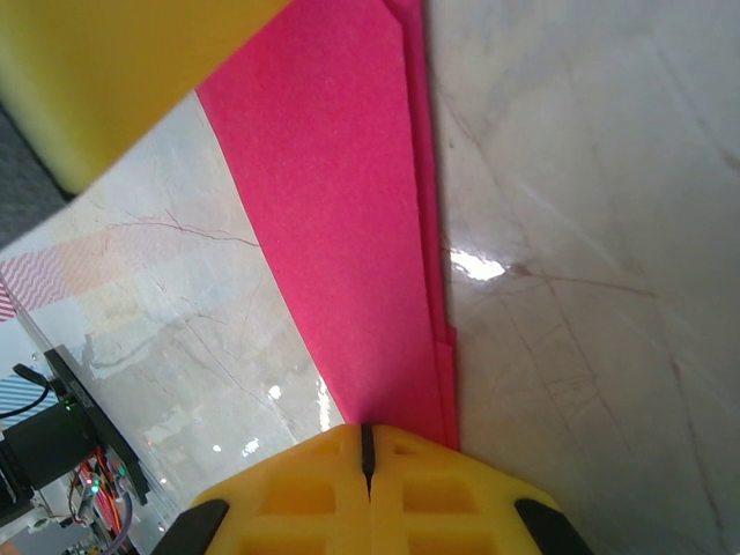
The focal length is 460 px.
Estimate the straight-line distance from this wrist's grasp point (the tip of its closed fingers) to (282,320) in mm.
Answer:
34

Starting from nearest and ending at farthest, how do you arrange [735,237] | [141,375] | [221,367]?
[735,237] → [221,367] → [141,375]

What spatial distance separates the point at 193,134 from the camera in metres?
0.097

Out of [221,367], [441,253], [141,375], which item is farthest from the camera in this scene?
[141,375]

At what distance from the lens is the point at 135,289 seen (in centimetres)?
17.5

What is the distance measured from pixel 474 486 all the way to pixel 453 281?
0.101ft

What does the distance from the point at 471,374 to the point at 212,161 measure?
0.068 metres

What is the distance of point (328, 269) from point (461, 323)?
0.084ft

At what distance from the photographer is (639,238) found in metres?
0.045

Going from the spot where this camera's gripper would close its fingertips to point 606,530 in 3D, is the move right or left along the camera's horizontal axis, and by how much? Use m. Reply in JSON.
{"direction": "right", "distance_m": 0.032}

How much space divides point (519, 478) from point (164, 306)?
131mm

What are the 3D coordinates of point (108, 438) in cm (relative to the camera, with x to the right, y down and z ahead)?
(-21.9, 13.6, 38.4)

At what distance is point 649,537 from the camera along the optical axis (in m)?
0.058

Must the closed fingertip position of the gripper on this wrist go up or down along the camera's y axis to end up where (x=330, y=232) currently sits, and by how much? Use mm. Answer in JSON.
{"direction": "up", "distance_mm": 43}

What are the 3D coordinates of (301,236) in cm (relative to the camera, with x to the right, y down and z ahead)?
(-1.1, -0.8, 8.1)

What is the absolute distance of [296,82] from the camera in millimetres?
66

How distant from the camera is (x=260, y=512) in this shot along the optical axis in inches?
2.40

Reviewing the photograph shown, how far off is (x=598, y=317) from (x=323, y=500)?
4.9 centimetres

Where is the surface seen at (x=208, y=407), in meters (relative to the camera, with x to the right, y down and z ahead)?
(-0.059, 0.048, 0.171)

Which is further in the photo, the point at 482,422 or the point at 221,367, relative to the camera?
the point at 221,367

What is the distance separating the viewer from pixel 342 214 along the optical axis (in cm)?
7.1

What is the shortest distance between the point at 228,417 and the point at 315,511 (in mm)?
98

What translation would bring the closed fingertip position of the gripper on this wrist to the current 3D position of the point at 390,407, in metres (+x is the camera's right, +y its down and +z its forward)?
(0.003, -0.011, -0.009)

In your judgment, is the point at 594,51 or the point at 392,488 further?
the point at 392,488

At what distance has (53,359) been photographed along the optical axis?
465 mm

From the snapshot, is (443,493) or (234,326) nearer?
(443,493)

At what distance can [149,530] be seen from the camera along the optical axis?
0.458 meters
